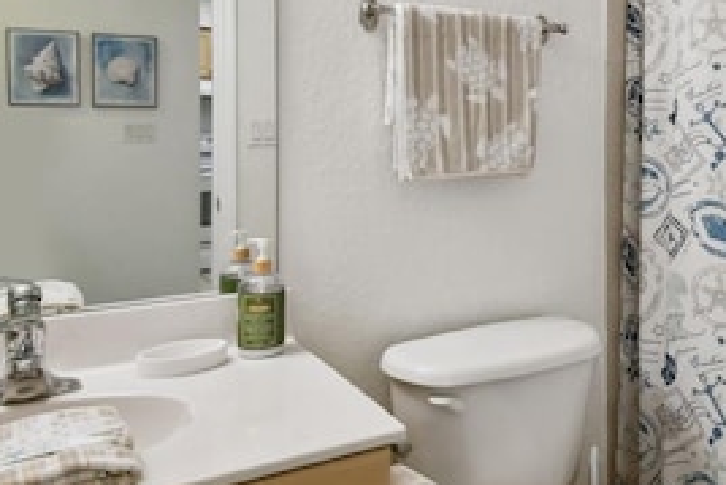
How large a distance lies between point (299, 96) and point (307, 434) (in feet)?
2.20

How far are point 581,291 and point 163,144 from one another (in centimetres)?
98

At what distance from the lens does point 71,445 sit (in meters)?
0.97

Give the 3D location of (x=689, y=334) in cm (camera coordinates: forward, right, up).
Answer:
(160, 74, -21)

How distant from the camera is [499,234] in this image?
165cm

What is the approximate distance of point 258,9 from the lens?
1.40 m

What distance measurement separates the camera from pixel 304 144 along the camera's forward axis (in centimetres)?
148

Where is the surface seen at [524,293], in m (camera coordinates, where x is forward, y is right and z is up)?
(1.69, 0.38, -0.11)

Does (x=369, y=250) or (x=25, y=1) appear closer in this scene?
(x=25, y=1)

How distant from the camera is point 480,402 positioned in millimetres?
1436

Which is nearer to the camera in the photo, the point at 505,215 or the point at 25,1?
the point at 25,1

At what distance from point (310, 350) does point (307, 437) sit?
0.47 m

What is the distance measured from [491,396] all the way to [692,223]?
0.59 metres

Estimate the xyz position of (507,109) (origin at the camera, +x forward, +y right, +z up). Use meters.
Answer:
(1.55, 0.32, 0.29)

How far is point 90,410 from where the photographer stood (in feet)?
3.82

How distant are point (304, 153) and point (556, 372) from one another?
26.0 inches

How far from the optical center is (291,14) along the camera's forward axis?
1.43m

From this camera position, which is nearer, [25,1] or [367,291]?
[25,1]

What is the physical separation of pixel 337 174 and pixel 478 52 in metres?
0.38

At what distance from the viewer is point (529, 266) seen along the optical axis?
169cm

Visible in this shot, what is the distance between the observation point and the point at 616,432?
187 centimetres
